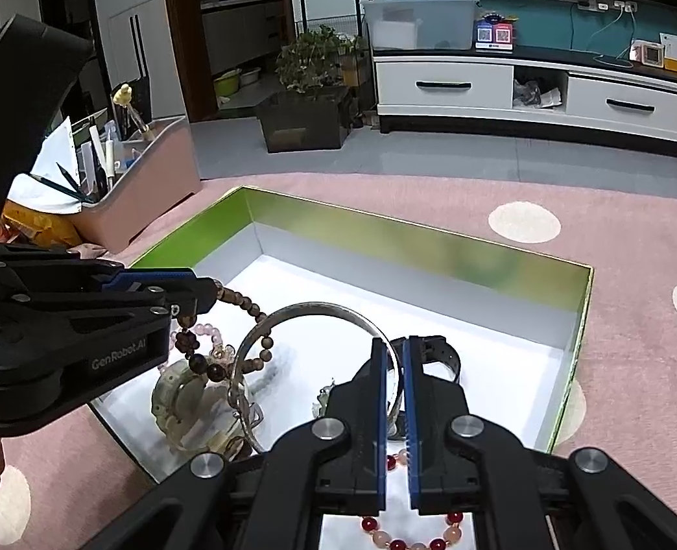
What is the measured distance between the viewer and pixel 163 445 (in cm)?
22.4

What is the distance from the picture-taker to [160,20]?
2030 mm

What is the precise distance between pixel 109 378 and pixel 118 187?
1.209ft

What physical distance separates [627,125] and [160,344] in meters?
1.848

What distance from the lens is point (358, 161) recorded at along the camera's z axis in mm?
1572

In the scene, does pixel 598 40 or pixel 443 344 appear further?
pixel 598 40

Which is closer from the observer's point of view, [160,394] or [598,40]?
[160,394]

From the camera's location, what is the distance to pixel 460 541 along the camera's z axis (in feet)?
0.511

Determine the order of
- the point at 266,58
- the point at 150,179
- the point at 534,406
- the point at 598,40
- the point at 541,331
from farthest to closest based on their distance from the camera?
the point at 266,58
the point at 598,40
the point at 150,179
the point at 541,331
the point at 534,406

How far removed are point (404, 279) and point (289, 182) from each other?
248 mm

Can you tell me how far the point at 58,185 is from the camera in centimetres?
36.7

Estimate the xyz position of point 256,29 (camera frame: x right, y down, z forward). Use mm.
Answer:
(-813, -2157, 3042)

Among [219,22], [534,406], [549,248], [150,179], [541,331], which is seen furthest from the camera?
[219,22]

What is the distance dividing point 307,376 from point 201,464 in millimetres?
186

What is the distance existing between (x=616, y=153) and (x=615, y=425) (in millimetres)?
1702

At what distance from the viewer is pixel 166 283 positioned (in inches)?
6.67

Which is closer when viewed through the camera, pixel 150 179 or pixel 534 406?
pixel 534 406

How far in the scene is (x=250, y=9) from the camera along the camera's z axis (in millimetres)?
2882

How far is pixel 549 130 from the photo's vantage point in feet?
4.869

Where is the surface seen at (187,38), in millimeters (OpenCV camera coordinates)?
(-1061, -1511, 2166)

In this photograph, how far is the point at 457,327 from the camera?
265mm

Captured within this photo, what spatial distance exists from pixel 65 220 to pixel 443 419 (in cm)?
50.7

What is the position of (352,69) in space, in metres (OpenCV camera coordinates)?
(0.042, -0.963, 1.709)
